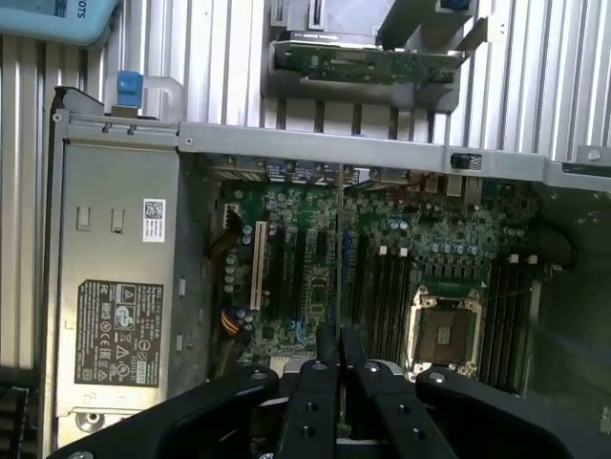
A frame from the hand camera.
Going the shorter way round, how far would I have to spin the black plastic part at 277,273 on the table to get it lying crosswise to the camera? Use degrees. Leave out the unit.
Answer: 87
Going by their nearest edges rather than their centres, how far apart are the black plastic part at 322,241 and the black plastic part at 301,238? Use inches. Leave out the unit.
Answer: 0.4
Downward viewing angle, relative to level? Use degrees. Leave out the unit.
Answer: 85
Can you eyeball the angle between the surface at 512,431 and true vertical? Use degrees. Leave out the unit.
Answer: 29
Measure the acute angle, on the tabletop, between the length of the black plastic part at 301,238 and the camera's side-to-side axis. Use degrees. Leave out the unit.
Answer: 86
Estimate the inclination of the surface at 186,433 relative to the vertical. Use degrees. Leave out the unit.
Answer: 35
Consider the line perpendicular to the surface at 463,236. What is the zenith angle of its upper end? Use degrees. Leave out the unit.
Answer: 0
